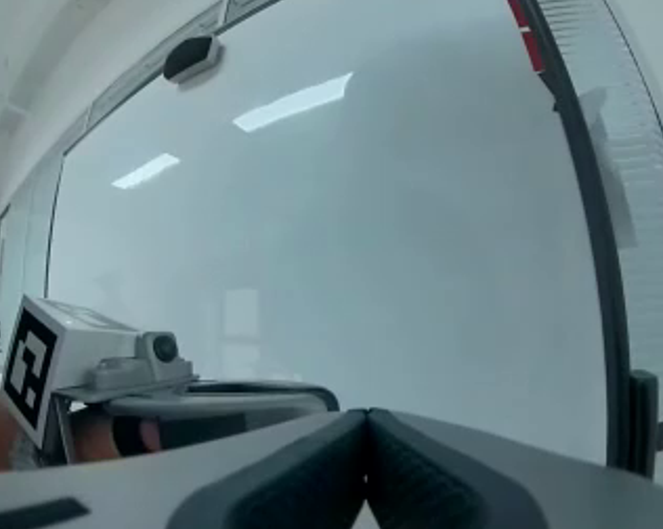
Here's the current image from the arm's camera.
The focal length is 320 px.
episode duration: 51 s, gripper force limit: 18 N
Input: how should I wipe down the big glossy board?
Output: gently, with a soft dry cloth
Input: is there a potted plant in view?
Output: No, I don't see a potted plant.
Input: How far from the camera would you say the black-framed whiteboard at pixel column 382, row 204 is? Use centimeters.
Output: 32.8 cm
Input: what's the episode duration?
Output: 51 s
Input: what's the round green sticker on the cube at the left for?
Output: The cube's marking isn't a round green sticker, it's a square black-and-white marker pattern.
